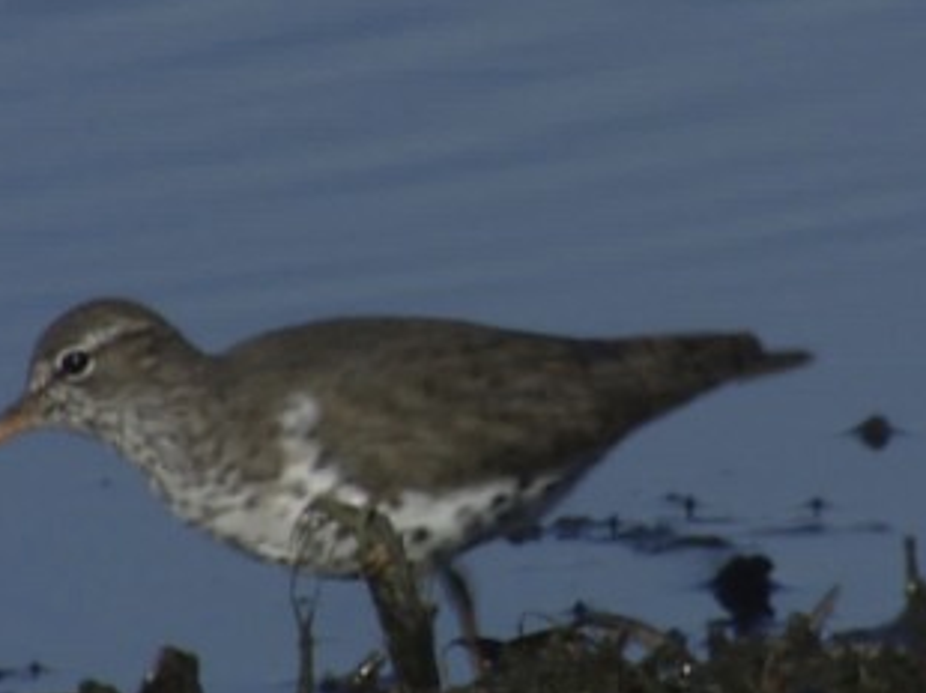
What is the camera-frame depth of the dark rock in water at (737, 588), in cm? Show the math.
Opposite edges: (741, 553), (741, 632)
Real size across the view ~ 17.1 cm
Size in pixels = 632 - 553 = 79 px
Focal length ~ 4780 px
Depth = focal length * real size / size in pixels = 4780 * 17.1 / 79 = 1034.7 cm
